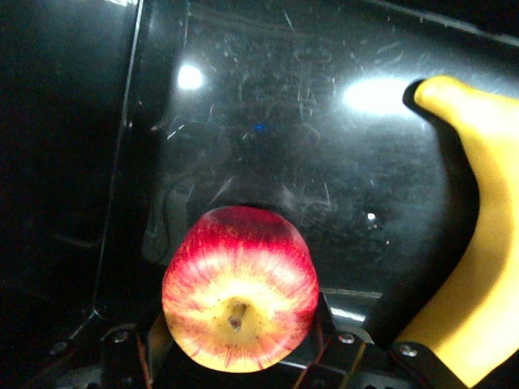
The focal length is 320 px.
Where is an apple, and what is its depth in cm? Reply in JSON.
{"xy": [240, 287], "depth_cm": 12.7}
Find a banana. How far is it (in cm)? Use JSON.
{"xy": [467, 323], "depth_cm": 16.0}
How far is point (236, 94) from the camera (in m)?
0.17
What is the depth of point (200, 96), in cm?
16.8
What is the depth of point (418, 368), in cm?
9.6
